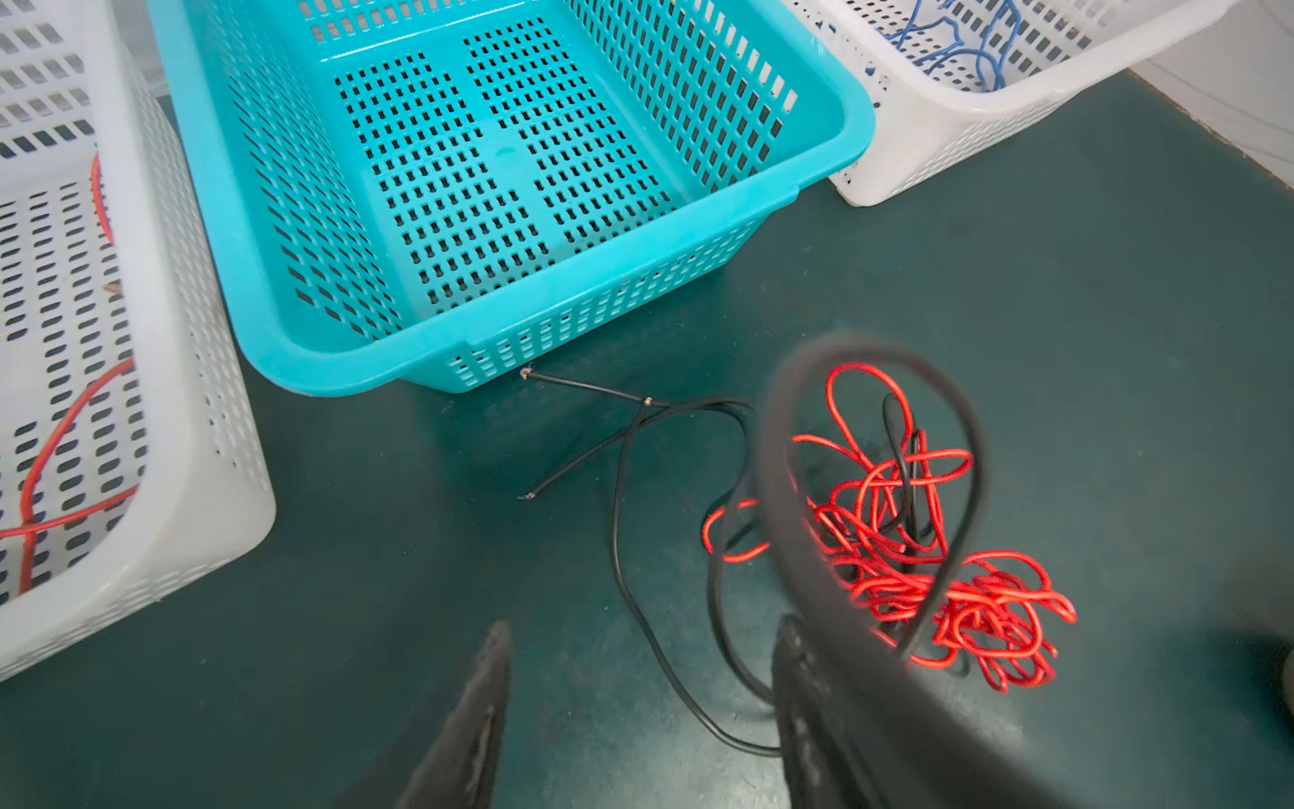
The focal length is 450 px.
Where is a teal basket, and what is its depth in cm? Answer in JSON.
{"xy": [469, 172], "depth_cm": 31.0}
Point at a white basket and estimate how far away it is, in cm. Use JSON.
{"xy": [168, 416], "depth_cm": 13.1}
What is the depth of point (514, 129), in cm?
32.2
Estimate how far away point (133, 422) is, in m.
0.232
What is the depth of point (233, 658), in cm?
20.0
